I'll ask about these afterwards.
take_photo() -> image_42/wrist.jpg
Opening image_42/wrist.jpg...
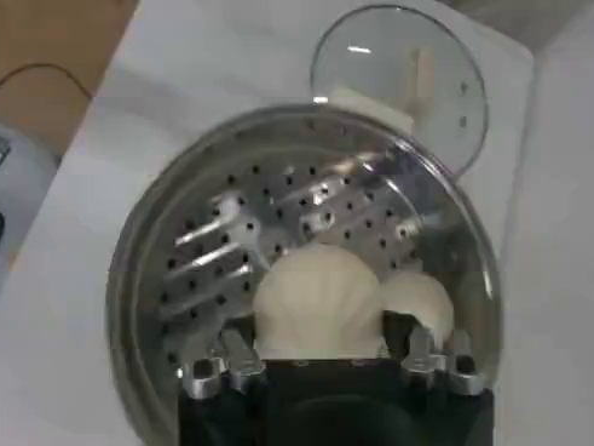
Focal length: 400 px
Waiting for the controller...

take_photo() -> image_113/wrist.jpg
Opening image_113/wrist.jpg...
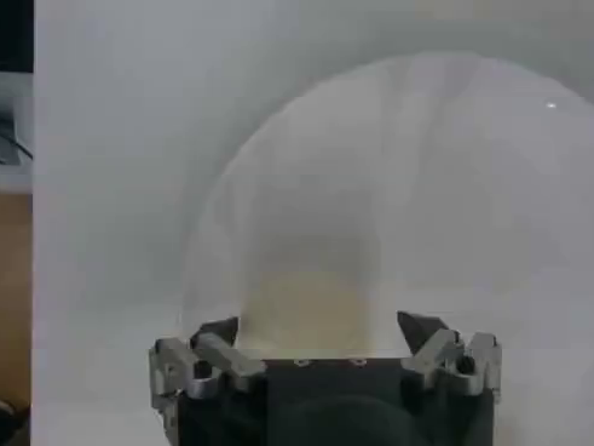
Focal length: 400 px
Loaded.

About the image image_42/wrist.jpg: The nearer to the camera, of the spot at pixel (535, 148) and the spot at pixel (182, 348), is the spot at pixel (182, 348).
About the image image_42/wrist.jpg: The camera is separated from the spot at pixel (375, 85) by 57.8 centimeters.
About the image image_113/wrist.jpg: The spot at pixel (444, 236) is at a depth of 25.1 centimeters.
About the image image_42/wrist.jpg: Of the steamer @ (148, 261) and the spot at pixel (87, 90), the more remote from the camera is the spot at pixel (87, 90).
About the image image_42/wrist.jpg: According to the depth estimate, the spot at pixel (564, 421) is 40.3 centimeters from the camera.
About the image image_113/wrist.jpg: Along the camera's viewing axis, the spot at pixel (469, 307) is 25.4 centimeters out.
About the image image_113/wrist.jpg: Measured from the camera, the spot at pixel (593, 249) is 25.4 centimeters away.
